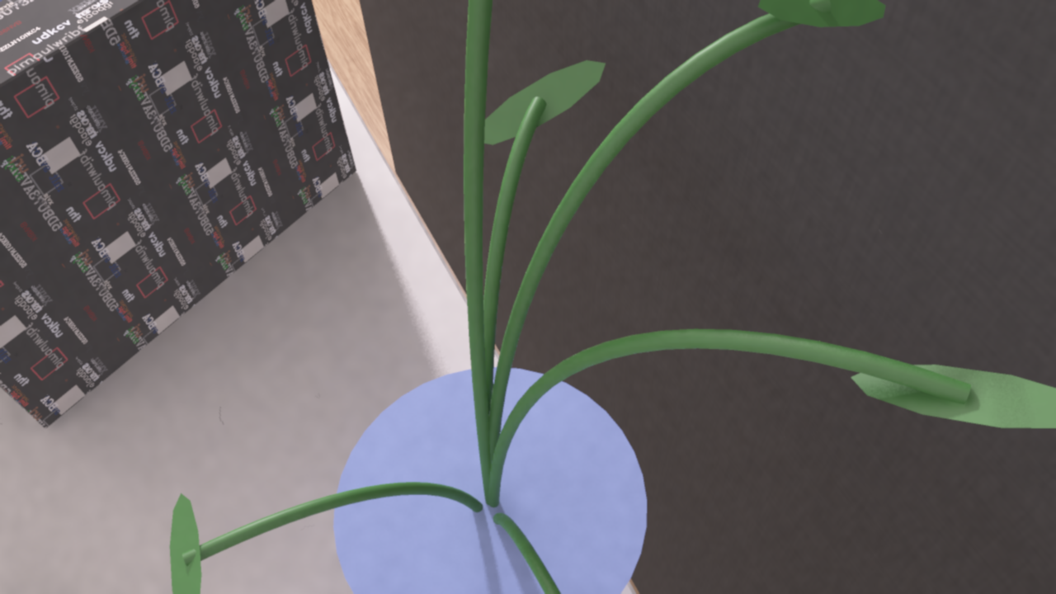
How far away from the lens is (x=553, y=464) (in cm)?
31.1

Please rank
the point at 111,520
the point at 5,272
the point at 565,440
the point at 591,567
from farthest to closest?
the point at 111,520, the point at 5,272, the point at 565,440, the point at 591,567

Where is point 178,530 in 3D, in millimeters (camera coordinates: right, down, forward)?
(-95, 64, 237)

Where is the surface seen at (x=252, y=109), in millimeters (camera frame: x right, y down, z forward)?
(-140, -96, 442)

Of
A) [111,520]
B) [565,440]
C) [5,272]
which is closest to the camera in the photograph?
[565,440]

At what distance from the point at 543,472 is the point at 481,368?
0.09 meters

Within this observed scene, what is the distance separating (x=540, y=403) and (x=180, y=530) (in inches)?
5.35

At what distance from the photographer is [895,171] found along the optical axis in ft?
1.16

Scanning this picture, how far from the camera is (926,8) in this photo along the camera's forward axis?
1.004ft

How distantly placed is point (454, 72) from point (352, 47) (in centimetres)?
83.7

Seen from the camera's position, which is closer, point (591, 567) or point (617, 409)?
point (591, 567)

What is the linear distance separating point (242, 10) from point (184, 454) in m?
0.21

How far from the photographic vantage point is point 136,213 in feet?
1.36

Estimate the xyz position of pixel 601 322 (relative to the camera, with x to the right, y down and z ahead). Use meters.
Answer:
(0.065, 0.023, 0.768)

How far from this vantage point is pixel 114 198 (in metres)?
0.40

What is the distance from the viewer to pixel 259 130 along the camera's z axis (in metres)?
0.45

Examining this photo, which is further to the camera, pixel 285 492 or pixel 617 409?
pixel 617 409

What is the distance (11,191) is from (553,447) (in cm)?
24.6

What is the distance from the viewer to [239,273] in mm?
492

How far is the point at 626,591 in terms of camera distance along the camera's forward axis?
381 mm

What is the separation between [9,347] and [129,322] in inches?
2.39

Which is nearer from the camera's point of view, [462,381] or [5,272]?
[462,381]

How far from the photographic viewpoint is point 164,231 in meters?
0.43
